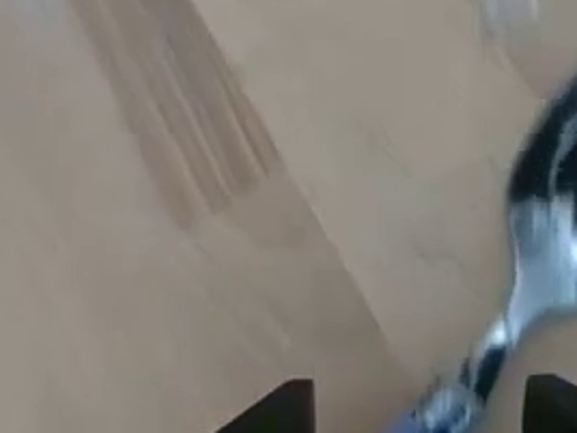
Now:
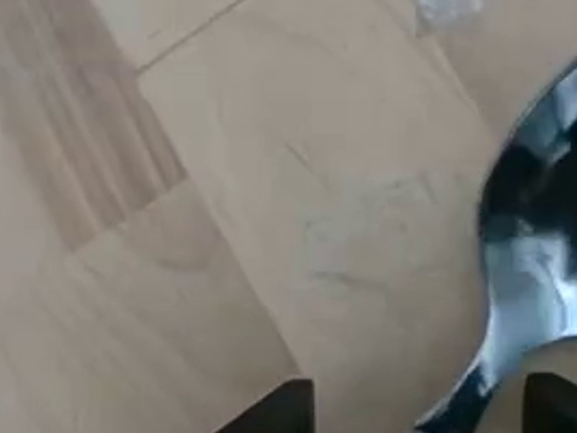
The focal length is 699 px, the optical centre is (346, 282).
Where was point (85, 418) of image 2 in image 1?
[191, 373]
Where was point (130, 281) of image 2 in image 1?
[231, 254]
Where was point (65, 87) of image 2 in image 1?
[178, 89]
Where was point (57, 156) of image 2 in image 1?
[169, 147]
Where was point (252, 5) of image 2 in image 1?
[340, 16]
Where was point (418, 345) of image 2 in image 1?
[483, 307]
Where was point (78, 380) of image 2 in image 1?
[186, 340]
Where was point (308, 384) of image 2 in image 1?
on the gripper
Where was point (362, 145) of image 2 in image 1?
[435, 134]
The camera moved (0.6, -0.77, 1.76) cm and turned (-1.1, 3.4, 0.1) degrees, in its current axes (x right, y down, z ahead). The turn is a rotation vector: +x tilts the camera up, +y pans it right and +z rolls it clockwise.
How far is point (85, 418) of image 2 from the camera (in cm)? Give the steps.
Same point in image 1: (191, 373)
Lens distortion: small
Corrected for the turn = (191, 373) rotated by (1.1, -3.4, -0.1) degrees = (147, 361)
Parallax in x = 147 - 85 = 62 px
Pixels from centre = 147 - 346 = -199 px
Depth = (focal length * move right - pixels from centre * move ahead) / parallax = (699 * 0.6 - (-199) * 1.76) / 62 = (419.4 - (-350.24)) / 62 = 769.64 / 62 = 12.4 cm
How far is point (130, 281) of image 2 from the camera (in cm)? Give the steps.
Same point in image 1: (231, 254)
Lens distortion: small
Corrected for the turn = (231, 254) rotated by (1.1, -3.4, -0.1) degrees = (188, 240)
Parallax in x = 188 - 130 = 58 px
Pixels from centre = 188 - 346 = -158 px
Depth = (focal length * move right - pixels from centre * move ahead) / parallax = (699 * 0.6 - (-158) * 1.76) / 58 = (419.4 - (-278.08)) / 58 = 697.48 / 58 = 12.0 cm
